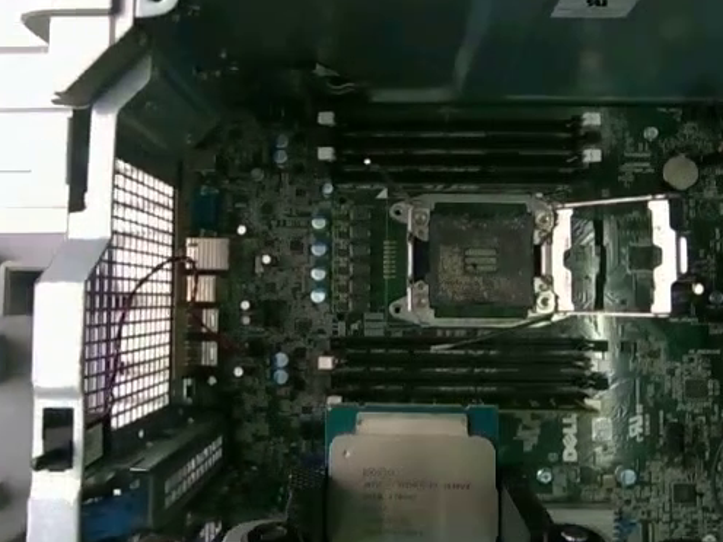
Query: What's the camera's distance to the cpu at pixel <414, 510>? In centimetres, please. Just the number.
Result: 14.6
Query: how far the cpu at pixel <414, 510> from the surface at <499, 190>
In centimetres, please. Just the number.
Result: 22.2
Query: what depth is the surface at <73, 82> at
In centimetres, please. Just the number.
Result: 19.2
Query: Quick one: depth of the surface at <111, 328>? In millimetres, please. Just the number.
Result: 225
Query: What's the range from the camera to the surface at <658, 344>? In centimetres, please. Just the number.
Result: 32.4
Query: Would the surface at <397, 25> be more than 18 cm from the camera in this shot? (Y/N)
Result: Y.
